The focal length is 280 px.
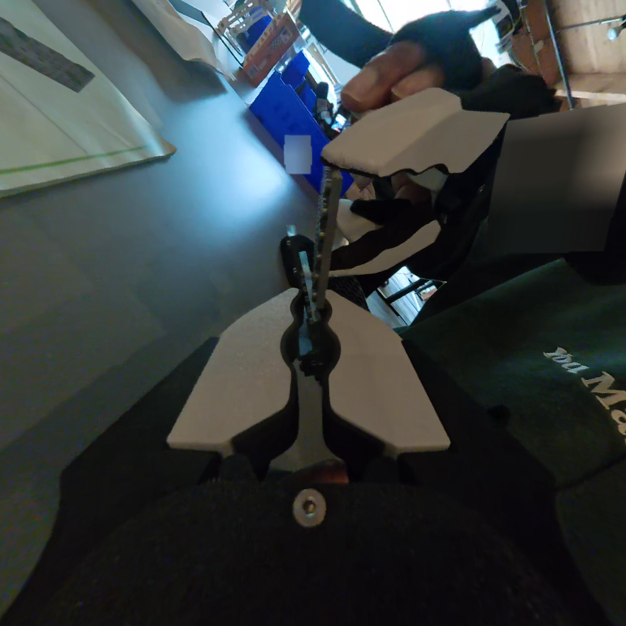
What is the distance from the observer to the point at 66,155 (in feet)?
0.574

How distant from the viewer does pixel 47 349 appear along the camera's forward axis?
0.404ft

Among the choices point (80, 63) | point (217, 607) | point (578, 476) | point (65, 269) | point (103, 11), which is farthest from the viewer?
point (103, 11)

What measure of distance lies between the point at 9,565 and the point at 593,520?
0.271 m

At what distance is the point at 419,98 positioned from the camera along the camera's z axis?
107 mm

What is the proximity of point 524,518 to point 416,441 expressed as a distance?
0.070 feet

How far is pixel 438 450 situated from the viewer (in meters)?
0.063

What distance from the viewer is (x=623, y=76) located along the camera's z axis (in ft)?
10.264

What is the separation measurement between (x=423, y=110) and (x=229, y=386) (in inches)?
4.60

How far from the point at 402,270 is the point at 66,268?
158.87 inches

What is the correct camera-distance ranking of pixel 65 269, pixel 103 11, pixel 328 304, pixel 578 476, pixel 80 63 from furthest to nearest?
pixel 103 11 > pixel 80 63 > pixel 578 476 > pixel 65 269 > pixel 328 304

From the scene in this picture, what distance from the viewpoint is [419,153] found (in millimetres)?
112

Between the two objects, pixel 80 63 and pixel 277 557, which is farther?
pixel 80 63

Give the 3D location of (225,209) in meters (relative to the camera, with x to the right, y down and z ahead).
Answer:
(-0.091, -0.108, 0.296)

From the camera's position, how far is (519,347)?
0.821 feet

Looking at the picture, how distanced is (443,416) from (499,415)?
184mm

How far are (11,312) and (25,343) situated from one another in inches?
0.59

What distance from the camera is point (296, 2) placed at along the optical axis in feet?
12.011

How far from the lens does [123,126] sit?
23.1 centimetres

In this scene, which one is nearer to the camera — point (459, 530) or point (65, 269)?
point (459, 530)

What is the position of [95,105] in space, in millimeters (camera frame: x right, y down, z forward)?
(-165, -158, 218)

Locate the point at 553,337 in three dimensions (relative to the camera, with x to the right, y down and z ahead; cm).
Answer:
(20.5, 2.1, 24.1)

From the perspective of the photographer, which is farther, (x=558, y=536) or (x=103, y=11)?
(x=103, y=11)
